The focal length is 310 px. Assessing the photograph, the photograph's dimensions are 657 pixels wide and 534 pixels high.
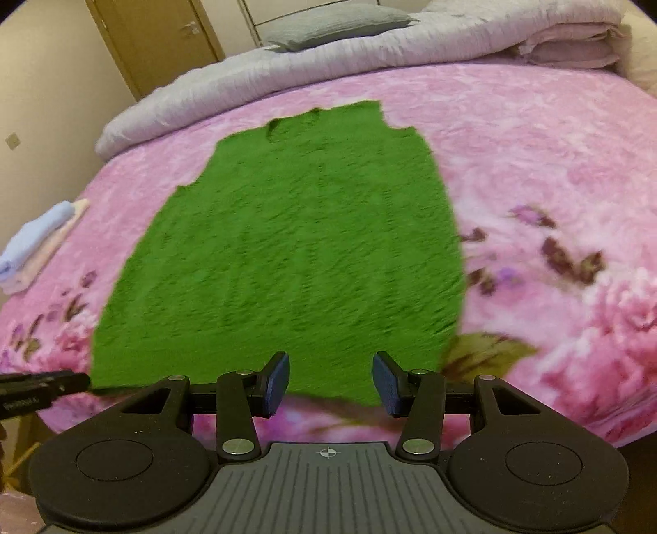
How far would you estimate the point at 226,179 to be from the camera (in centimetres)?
42.1

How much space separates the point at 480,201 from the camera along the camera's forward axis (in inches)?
10.74

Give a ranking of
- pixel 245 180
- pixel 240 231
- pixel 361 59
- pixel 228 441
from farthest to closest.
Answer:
pixel 361 59, pixel 245 180, pixel 240 231, pixel 228 441

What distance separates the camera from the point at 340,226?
282mm

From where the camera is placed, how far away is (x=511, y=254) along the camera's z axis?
22.2cm

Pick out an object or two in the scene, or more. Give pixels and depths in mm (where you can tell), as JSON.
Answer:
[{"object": "rolled grey-lilac duvet", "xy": [369, 49], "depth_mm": 583}, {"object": "grey pillow", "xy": [337, 20]}, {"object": "wooden door", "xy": [156, 41]}]

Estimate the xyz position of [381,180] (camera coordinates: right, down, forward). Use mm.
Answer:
(56, -115, 314)

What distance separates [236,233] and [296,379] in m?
0.185

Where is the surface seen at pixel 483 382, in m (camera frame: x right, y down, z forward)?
(0.048, 0.029, 0.084)

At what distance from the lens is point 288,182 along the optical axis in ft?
1.180

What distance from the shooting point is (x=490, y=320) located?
7.69 inches

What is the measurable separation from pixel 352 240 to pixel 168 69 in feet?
7.492

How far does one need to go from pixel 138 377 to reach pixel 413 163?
14.43 inches

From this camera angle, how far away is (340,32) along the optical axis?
60.4cm

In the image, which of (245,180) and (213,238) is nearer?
(213,238)

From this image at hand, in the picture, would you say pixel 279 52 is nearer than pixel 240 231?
No

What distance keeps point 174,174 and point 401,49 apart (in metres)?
0.610

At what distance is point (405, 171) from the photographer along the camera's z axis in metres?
0.316
